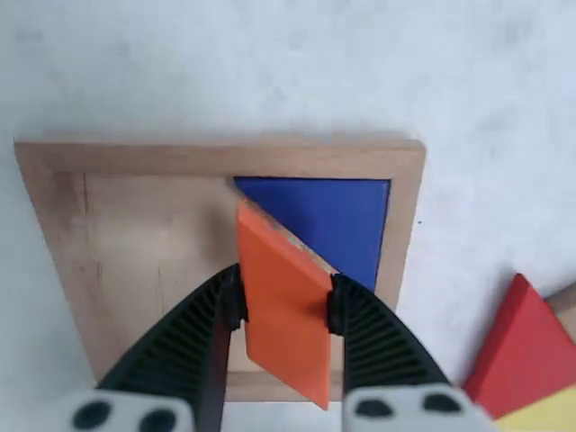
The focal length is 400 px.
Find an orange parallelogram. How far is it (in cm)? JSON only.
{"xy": [283, 310], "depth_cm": 12.4}
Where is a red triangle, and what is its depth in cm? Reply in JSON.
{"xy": [522, 346], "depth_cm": 17.2}
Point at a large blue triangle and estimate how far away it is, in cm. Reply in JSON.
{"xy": [333, 220], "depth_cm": 13.8}
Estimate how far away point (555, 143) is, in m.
0.133
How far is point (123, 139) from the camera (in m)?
0.128
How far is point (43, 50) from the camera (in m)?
0.114
